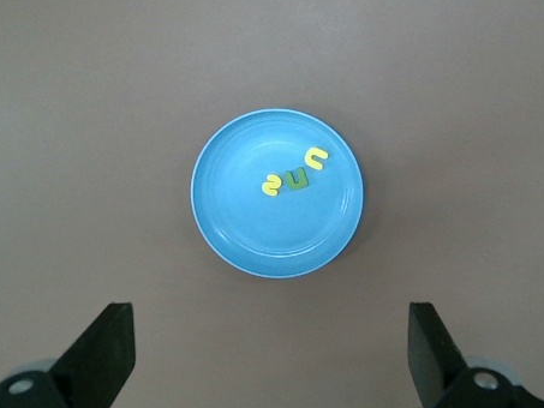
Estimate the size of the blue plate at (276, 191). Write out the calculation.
True size ≈ 19.9 cm
Opposite edges: (191, 193), (363, 193)
Size in the image = 363 − 191 = 172 px
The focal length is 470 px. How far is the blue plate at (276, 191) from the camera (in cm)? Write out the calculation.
Distance from the camera = focal length × true size ÷ size in the image = 470 × 19.9 ÷ 172 = 54.4 cm
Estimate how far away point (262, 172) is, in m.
0.548
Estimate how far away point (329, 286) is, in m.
0.566
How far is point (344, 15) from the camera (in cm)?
53.2
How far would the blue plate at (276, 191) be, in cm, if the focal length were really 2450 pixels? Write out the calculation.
Distance from the camera = focal length × true size ÷ size in the image = 2450 × 19.9 ÷ 172 = 283.5 cm
